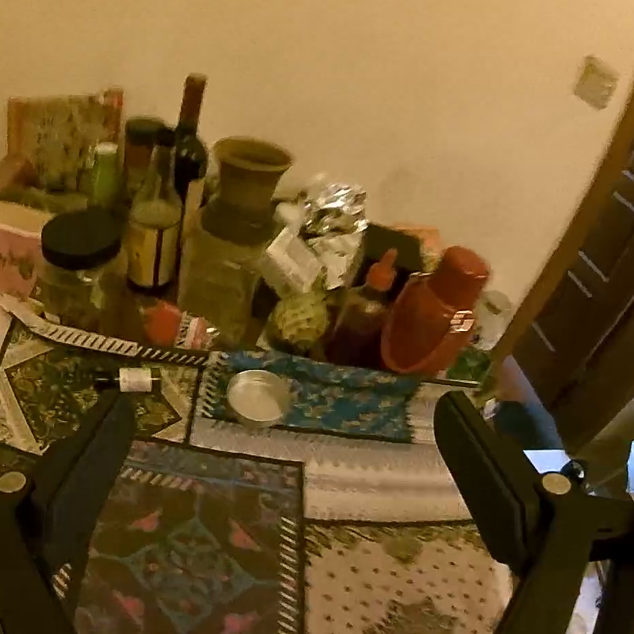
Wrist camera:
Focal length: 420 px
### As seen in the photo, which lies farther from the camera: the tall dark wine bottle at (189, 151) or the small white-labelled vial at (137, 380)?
The tall dark wine bottle.

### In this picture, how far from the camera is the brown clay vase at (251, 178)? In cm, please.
Roughly 40.1 centimeters.

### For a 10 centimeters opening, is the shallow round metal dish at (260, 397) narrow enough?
Yes.

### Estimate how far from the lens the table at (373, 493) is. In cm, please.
Roughly 39.0 centimeters.

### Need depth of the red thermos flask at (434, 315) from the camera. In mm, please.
Roughly 444 millimeters.

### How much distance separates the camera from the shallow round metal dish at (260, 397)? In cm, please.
Roughly 45.1 centimeters.

